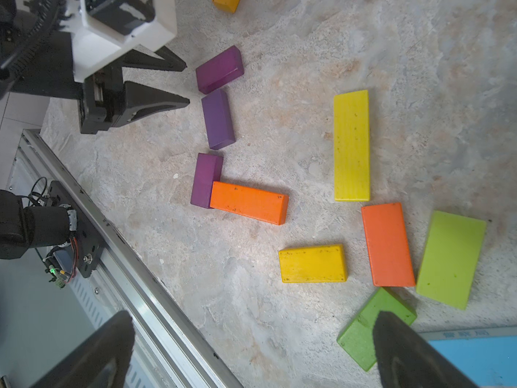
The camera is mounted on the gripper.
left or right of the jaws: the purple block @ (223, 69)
Confirmed: left.
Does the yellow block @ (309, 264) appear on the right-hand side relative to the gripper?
Yes.
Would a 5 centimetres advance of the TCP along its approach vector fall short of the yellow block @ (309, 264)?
Yes.
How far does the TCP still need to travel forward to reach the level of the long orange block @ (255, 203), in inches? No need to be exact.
6 inches ahead.
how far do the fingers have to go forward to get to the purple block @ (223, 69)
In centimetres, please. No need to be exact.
26 centimetres forward.
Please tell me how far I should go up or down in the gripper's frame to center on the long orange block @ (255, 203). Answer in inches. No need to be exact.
The gripper should go 2 inches down.
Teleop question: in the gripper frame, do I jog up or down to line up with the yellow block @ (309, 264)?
The gripper should go down.
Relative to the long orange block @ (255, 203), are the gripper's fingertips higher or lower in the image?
The gripper's fingertips are lower in the image.
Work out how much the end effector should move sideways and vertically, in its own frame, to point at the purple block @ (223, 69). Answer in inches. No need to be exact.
You'd move 2 inches left and 3 inches up.
